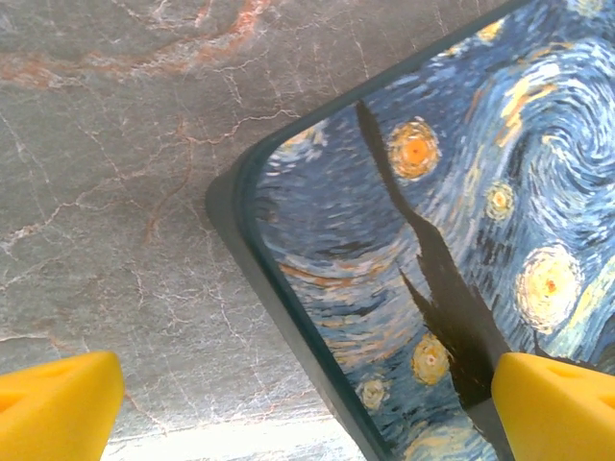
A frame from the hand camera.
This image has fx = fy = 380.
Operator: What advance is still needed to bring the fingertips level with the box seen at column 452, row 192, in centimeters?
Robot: Approximately 1.3 cm
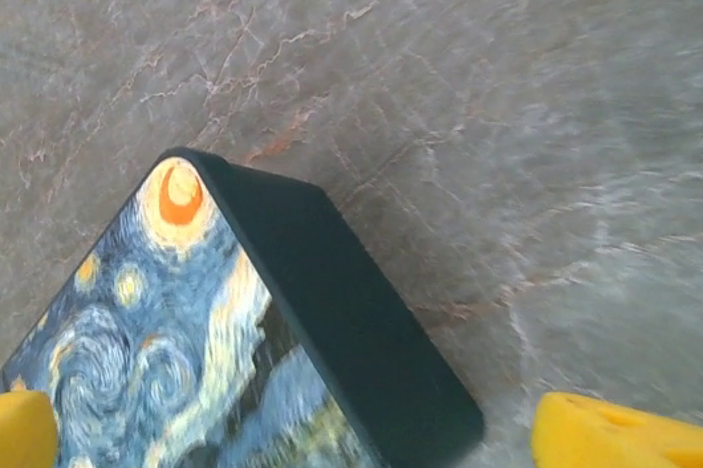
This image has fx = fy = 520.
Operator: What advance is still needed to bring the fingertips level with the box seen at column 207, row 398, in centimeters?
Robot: Approximately 4.4 cm
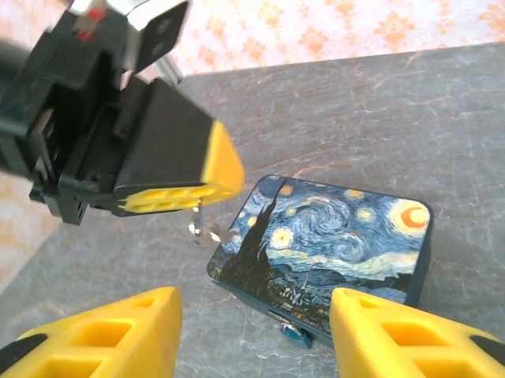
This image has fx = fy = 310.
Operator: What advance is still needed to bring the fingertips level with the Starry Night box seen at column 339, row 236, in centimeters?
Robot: Approximately 14.7 cm
